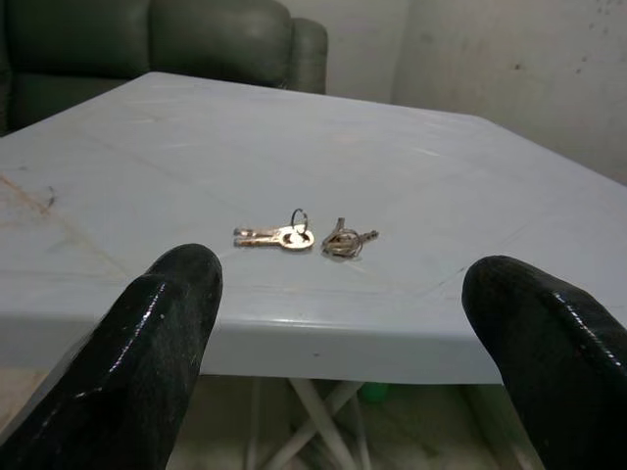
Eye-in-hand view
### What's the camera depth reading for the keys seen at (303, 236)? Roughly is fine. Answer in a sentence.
The z-distance from the camera to the keys seen at (303, 236) is 0.29 m.

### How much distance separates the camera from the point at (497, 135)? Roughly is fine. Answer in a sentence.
In camera coordinates, the point at (497, 135) has a depth of 0.78 m.

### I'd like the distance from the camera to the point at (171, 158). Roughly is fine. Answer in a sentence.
Seen from the camera, the point at (171, 158) lies at a depth of 0.42 m.

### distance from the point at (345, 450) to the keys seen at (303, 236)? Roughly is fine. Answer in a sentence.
The real-world distance between the point at (345, 450) and the keys seen at (303, 236) is approximately 0.45 m.

